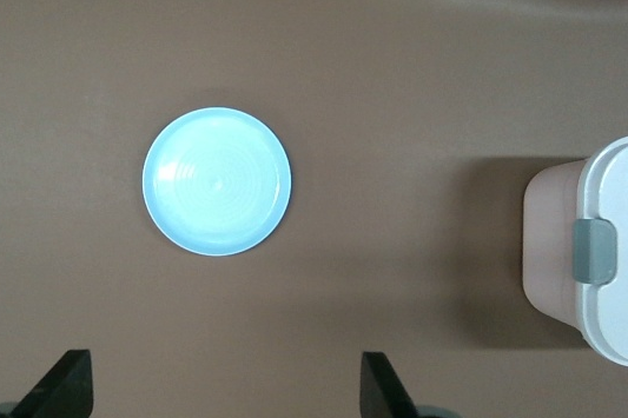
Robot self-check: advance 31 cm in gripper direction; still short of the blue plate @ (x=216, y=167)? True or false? True
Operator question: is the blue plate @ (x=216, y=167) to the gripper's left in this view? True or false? True
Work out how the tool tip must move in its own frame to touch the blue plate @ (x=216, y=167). Left 3.9 cm; up 7.3 cm; forward 42.5 cm
